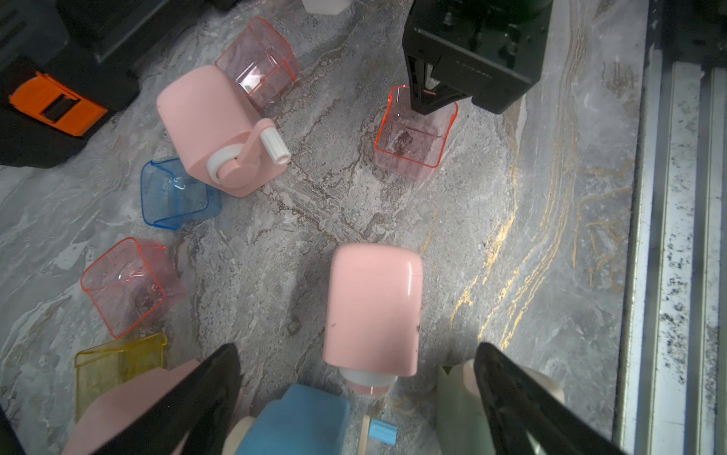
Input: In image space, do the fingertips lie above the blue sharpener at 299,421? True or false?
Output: true
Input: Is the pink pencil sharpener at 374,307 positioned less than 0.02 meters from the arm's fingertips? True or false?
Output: false
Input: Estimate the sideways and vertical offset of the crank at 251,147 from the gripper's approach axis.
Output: left by 0.068 meters, up by 0.050 meters
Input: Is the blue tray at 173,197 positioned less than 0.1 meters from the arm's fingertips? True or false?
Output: false
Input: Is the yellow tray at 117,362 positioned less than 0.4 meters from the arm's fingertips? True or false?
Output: true
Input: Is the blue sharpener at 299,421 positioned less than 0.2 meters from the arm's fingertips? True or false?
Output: true
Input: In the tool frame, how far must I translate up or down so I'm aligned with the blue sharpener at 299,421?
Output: down by 0.088 meters
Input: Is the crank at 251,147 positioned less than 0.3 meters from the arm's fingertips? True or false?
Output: true
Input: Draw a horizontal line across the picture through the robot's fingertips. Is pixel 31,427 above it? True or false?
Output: false
